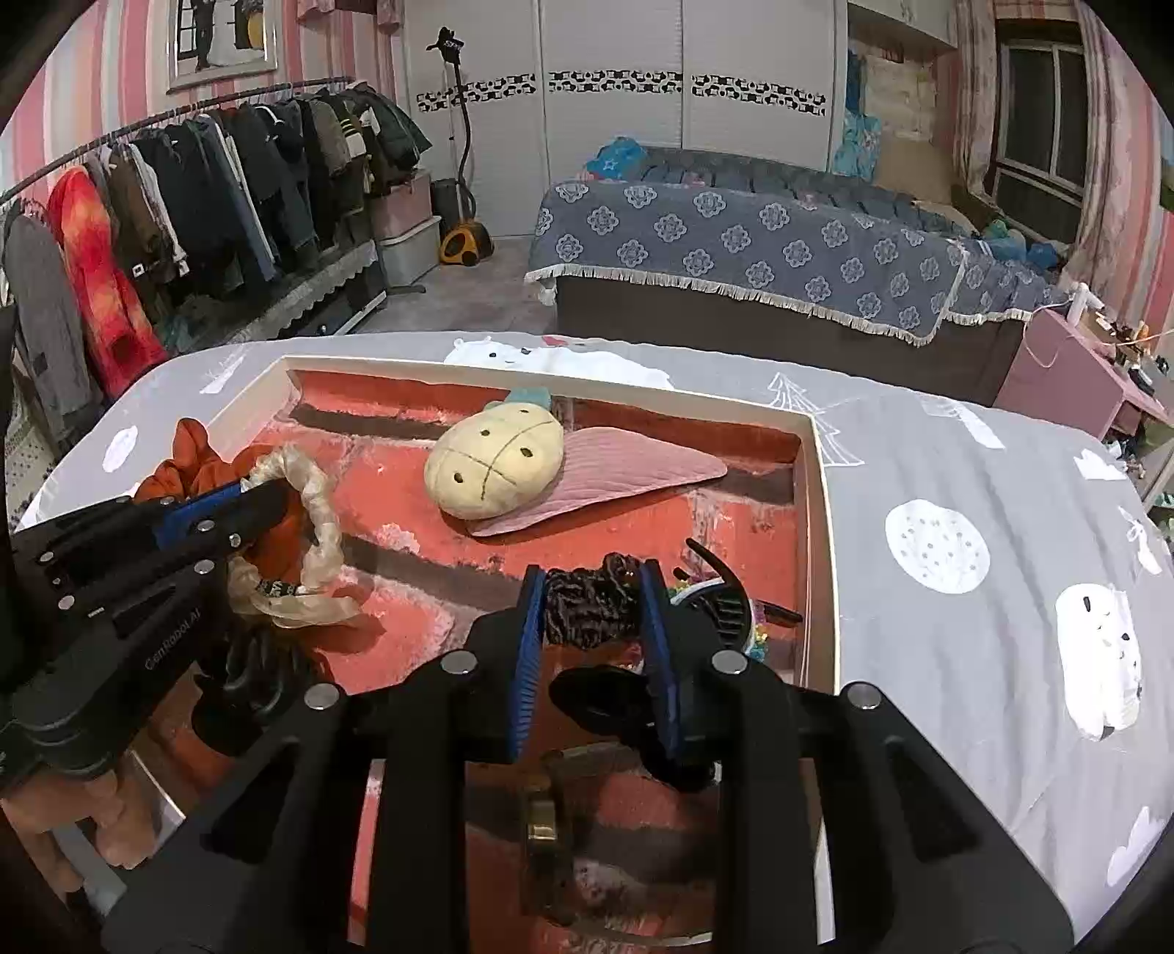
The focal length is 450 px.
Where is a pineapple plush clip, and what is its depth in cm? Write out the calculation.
Location: (496, 461)
Opposite edges: (426, 488), (565, 430)
Apparent size = √((565 − 426)² + (488 − 430)²) = 151 px
Physical size ≈ 5.9 cm
Distance = focal length × physical size / apparent size = 450 × 5.9 / 151 = 17.6 cm
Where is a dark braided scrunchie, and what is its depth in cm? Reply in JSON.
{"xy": [591, 602], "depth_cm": 11.5}
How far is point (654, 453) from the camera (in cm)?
19.3
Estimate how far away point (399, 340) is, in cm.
31.3
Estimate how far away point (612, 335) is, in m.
1.283
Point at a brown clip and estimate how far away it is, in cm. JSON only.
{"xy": [544, 815], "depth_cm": 7.8}
